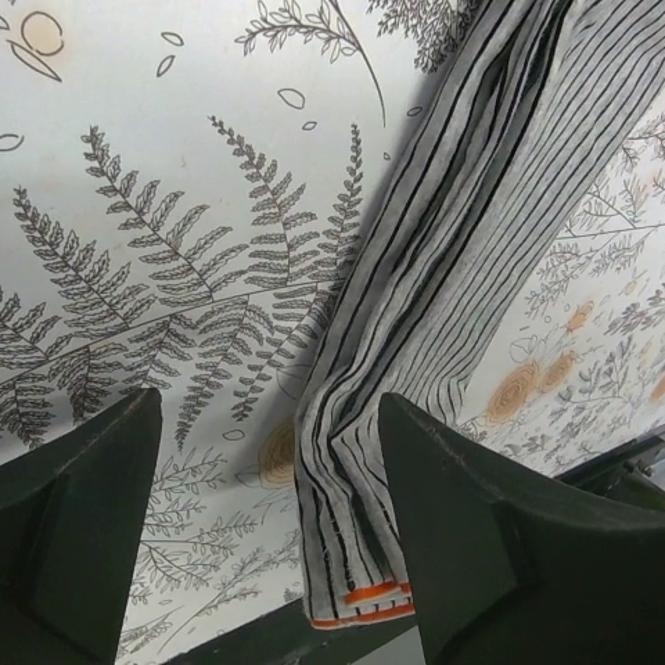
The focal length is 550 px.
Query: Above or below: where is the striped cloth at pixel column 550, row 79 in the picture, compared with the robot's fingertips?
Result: Above.
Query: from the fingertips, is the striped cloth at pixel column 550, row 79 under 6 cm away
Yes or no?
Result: No.
